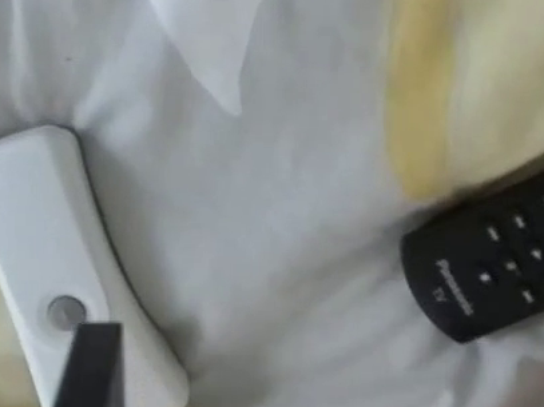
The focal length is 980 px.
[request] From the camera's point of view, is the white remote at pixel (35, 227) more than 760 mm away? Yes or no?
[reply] No.
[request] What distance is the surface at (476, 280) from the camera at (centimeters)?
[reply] About 36.4 cm.
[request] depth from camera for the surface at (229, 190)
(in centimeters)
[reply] The surface at (229, 190) sits about 37.3 cm away.
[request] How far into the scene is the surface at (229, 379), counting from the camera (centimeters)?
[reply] Roughly 40.8 cm.
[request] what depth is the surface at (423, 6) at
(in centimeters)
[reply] It's roughly 34.0 cm from the lens.
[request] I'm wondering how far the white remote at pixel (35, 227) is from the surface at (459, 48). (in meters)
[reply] Somewhere around 0.168 m.
